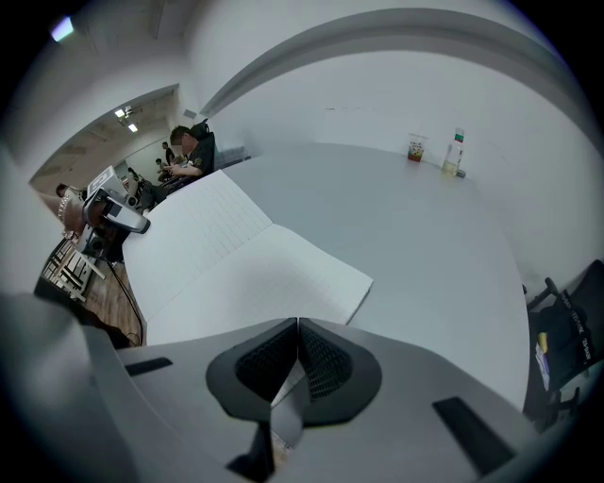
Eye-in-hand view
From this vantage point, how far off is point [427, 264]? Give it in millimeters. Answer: The camera is 129 millimeters from point [427, 264].
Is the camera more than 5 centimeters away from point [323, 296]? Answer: yep
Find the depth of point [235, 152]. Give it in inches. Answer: Depth: 57.1 inches.
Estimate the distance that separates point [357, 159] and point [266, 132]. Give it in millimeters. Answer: Best guess: 1175 millimeters.
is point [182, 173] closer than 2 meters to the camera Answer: yep
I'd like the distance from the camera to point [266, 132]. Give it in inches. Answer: Roughly 44.9 inches.
